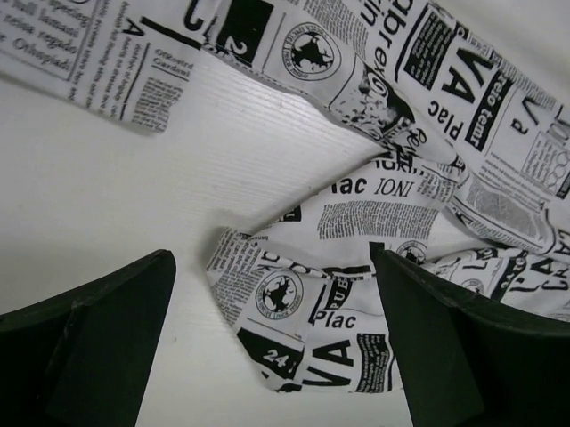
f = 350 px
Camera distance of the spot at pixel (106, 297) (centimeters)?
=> 9.3 cm
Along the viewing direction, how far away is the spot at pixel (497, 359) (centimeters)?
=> 6.3 cm
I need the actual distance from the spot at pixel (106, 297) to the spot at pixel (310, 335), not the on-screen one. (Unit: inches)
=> 11.3 in
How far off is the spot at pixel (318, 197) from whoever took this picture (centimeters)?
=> 32.8 cm
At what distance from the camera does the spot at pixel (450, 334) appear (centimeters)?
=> 8.0 cm
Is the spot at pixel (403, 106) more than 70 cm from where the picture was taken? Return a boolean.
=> False
